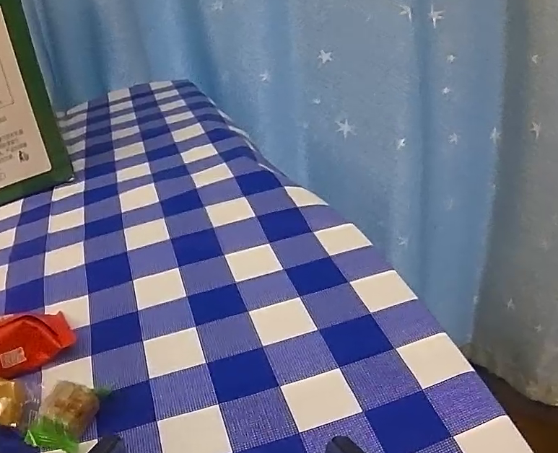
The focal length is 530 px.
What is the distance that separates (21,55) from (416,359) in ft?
1.17

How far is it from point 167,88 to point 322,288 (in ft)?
1.46

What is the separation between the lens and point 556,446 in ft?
3.16

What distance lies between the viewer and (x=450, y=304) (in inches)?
39.34

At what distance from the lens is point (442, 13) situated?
708 millimetres

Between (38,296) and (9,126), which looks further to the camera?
(9,126)

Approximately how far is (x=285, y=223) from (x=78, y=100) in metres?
0.47

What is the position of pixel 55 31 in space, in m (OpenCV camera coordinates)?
(-0.284, -0.270, 0.643)

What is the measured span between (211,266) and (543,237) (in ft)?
2.46

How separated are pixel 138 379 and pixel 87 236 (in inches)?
5.64

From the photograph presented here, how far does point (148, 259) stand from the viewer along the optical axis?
12.59 inches

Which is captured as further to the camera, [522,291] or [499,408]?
[522,291]

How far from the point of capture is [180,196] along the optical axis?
377mm

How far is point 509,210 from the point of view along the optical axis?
886 mm

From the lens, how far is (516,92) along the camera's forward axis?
76.8 centimetres

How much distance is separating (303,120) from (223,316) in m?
0.55

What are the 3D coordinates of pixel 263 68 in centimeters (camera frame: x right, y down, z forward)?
(-1.7, -22.1, 73.0)

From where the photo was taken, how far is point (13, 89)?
0.38 meters

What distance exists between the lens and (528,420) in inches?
40.32

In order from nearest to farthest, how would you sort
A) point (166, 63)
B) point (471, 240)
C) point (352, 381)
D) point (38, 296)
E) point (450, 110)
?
point (352, 381) < point (38, 296) < point (166, 63) < point (450, 110) < point (471, 240)

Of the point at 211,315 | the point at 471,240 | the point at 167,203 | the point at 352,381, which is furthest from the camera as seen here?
the point at 471,240

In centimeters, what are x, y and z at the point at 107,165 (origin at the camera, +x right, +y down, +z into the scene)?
(-14.7, -5.6, 45.5)

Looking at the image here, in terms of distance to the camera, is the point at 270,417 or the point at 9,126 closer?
the point at 270,417
